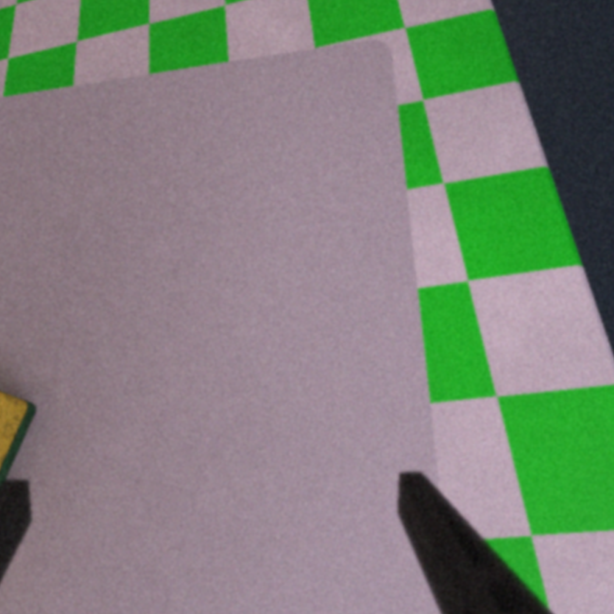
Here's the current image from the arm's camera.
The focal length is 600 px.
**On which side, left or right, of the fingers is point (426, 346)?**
Right

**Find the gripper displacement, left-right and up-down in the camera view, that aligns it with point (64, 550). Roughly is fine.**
6 centimeters left and 9 centimeters down

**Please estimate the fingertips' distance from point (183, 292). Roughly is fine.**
About 14 centimeters

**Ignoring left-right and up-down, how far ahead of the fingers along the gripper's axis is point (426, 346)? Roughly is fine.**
About 11 centimeters

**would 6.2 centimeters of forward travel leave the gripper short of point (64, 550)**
Yes

